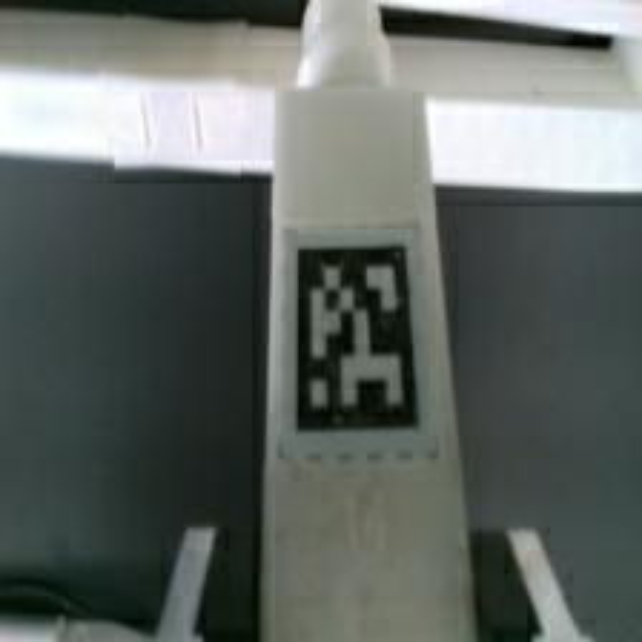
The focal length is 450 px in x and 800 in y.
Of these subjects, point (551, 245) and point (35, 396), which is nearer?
point (551, 245)

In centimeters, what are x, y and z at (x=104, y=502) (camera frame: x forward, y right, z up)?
(32.1, -15.6, -7.4)

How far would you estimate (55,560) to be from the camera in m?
0.351

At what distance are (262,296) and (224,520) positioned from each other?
0.418ft

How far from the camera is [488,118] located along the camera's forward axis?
0.172 meters

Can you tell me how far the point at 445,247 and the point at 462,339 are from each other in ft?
0.132

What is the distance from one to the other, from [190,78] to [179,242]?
0.075 meters

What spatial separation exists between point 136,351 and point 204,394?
1.64 inches

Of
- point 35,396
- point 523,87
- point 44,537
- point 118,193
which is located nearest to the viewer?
point 523,87

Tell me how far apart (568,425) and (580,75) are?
0.147m

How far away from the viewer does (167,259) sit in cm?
23.8

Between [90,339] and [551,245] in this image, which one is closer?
[551,245]

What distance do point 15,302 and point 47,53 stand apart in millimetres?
112

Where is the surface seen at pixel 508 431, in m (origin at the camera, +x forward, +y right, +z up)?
(0.285, 0.115, -0.041)

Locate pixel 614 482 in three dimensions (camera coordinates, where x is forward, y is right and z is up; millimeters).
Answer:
(304, 193, -63)

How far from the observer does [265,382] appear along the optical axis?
27.2 cm

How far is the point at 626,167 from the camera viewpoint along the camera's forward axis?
0.180 m

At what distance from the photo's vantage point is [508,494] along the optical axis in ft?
1.016

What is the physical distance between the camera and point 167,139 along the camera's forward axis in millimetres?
175

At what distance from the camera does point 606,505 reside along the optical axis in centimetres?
31.4

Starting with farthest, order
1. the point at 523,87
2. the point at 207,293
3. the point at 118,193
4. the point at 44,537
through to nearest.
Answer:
the point at 44,537 > the point at 207,293 > the point at 118,193 > the point at 523,87

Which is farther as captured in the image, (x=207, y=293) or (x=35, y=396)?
(x=35, y=396)

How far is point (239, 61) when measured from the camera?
17.6cm
